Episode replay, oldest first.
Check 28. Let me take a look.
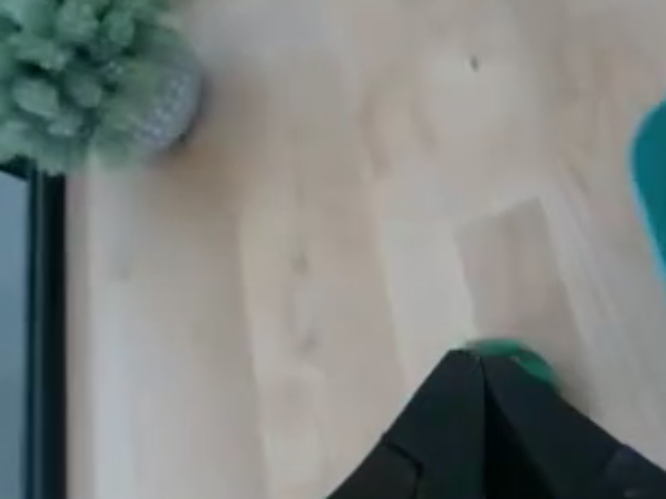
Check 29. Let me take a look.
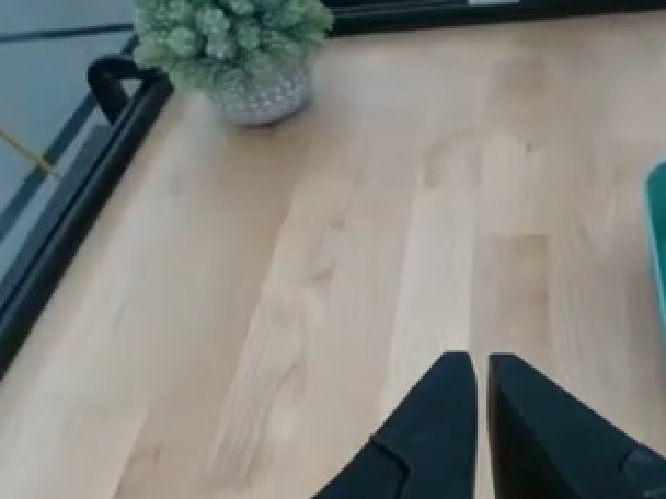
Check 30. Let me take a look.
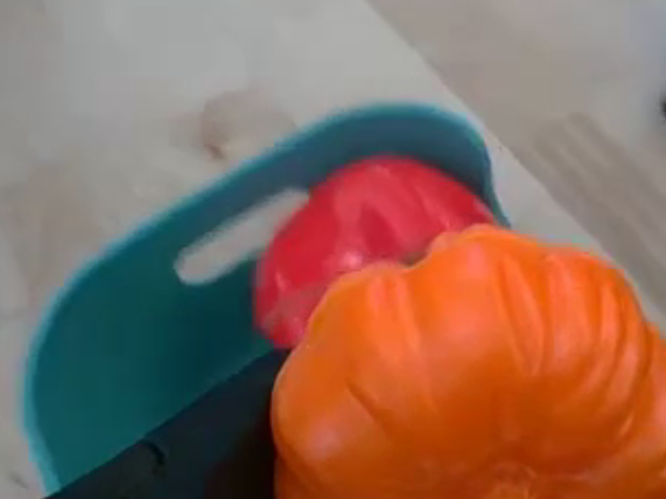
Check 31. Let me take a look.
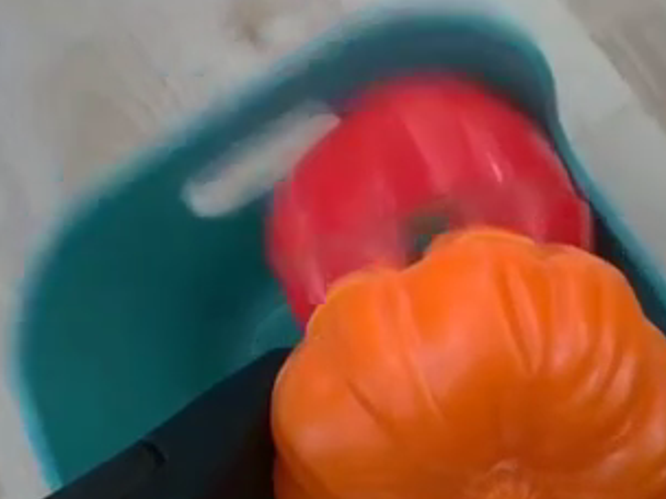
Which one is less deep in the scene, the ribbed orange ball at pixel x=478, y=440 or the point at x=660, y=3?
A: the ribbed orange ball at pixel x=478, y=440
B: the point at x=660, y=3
A: the ribbed orange ball at pixel x=478, y=440
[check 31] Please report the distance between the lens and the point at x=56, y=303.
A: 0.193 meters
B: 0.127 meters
B: 0.127 meters
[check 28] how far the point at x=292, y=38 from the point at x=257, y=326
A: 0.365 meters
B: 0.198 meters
B: 0.198 meters
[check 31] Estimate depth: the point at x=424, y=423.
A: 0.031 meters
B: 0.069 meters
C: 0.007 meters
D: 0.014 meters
B: 0.069 meters
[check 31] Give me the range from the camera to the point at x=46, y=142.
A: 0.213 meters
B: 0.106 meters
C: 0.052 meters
A: 0.213 meters
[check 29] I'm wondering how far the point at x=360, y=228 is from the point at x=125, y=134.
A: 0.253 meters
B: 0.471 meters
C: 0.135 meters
A: 0.253 meters
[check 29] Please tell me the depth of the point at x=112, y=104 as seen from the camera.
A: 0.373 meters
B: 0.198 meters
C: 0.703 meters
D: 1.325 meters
C: 0.703 meters
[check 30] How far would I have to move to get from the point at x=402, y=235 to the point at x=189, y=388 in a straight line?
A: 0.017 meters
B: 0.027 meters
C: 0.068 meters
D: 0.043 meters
C: 0.068 meters
